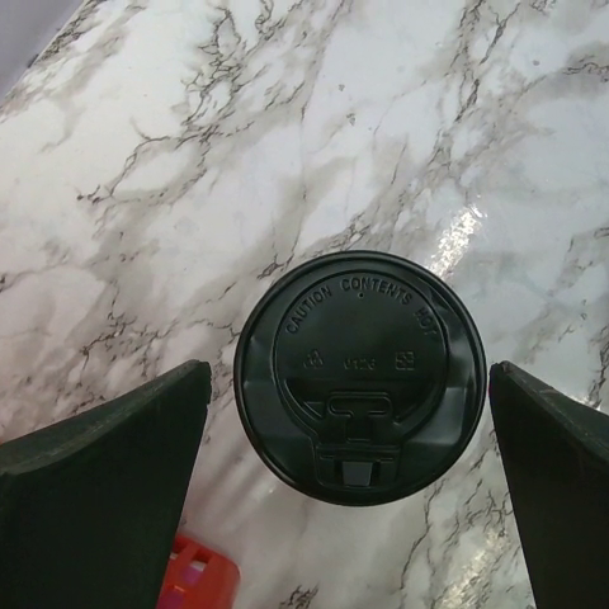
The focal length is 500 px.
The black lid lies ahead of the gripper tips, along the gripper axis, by 1.0cm.
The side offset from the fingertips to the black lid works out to 0.4cm to the right.
